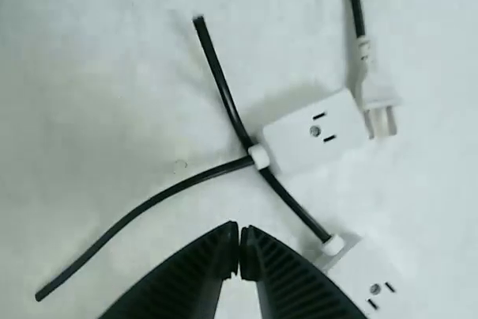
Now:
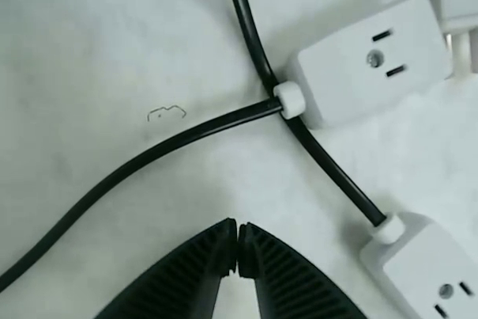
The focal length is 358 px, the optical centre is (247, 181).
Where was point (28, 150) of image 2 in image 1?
[74, 194]
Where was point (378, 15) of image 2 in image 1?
[316, 102]
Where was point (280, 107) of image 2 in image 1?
[253, 161]
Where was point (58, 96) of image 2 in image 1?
[97, 155]
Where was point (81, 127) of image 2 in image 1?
[113, 177]
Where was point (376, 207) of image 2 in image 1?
[323, 230]
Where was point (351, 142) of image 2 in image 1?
[305, 183]
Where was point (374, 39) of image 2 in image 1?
[314, 118]
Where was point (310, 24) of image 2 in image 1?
[274, 103]
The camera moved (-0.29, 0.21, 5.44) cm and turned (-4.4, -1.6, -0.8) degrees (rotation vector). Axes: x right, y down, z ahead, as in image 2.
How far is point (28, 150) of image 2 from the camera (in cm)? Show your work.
Match in image 1: (74, 194)
Lens distortion: small
With the camera's turn undone = (74, 194) rotated by (4.4, 1.6, 0.8) degrees = (86, 164)
Disparity in x = 86 − 28 = 58 px
Pixels from centre = 86 − 247 = -161 px
Depth = (focal length × move right − pixels from centre × move ahead) / disparity = (358 × (-0.29) − (-161) × 5.44) / 58 = (-103.82 − (-875.84)) / 58 = 772.02 / 58 = 13.3 cm
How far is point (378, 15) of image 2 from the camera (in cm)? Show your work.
Match in image 1: (316, 102)
Lens distortion: small
With the camera's turn undone = (316, 102) rotated by (4.4, 1.6, 0.8) degrees = (329, 73)
Disparity in y = 73 − 15 = 58 px
Pixels from centre = 73 − 181 = -108 px
Depth = (focal length × move down − pixels from centre × move ahead) / disparity = (358 × 0.21 − (-108) × 5.44) / 58 = (75.18 − (-587.52)) / 58 = 662.7 / 58 = 11.4 cm
